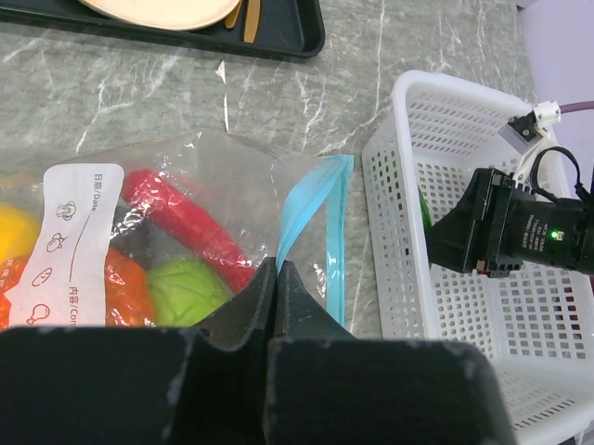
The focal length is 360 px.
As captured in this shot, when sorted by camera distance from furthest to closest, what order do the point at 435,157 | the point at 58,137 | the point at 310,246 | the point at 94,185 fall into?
the point at 435,157
the point at 310,246
the point at 58,137
the point at 94,185

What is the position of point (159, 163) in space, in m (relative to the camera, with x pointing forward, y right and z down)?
(0.308, -0.116, -0.052)

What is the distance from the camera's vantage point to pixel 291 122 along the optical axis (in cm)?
38.9

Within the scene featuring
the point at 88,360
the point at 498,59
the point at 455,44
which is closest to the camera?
the point at 88,360

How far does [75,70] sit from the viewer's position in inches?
11.70

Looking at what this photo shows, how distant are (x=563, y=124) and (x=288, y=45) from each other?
1.836 ft

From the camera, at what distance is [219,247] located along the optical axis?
282mm

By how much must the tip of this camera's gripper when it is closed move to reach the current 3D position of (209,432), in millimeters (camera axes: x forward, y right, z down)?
(-103, -5, 9)

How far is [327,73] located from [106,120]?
0.250 metres

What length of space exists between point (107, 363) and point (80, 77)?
340 mm

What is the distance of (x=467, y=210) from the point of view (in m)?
0.349

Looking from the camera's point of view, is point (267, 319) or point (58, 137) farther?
point (58, 137)

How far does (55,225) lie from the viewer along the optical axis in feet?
0.768

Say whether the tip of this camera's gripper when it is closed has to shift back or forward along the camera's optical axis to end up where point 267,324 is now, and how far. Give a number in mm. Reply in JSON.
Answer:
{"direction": "back", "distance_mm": 66}

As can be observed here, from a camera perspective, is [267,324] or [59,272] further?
[59,272]

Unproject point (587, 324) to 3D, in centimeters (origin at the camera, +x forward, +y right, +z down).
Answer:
(40.2, 32.7, 11.1)

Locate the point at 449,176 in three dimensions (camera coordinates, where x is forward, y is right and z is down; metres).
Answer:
(0.488, 0.208, -0.065)

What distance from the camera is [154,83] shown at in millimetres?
326

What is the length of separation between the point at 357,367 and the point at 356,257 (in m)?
0.368

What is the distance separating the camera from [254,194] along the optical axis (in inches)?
13.74

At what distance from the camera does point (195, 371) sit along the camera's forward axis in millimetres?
38

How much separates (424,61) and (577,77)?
0.343 m

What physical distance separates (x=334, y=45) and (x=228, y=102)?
172mm

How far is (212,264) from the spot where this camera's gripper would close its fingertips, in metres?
0.139

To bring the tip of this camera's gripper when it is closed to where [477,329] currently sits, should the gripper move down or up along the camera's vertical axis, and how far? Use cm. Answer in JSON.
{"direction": "down", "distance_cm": 11.4}

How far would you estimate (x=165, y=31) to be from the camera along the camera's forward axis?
32.3 centimetres

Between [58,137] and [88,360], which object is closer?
[88,360]
